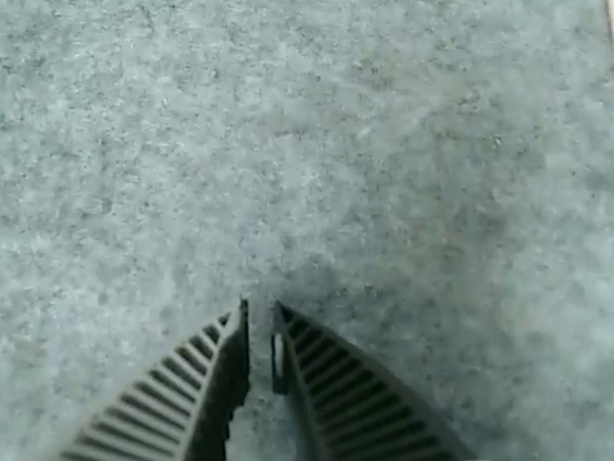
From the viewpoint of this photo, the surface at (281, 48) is 0.174 m away.
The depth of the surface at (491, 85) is 0.174 m.
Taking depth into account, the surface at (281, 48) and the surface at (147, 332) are 0.091 m apart.
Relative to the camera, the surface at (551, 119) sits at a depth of 0.174 m.
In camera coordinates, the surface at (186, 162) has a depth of 0.168 m.
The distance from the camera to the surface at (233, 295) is 0.162 m.
